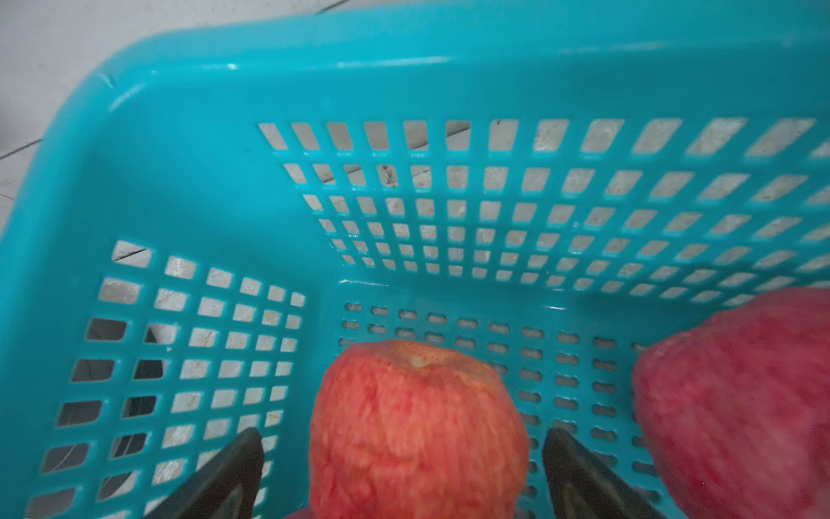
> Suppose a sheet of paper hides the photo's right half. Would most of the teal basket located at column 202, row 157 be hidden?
No.
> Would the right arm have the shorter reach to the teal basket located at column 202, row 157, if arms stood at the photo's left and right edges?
No.
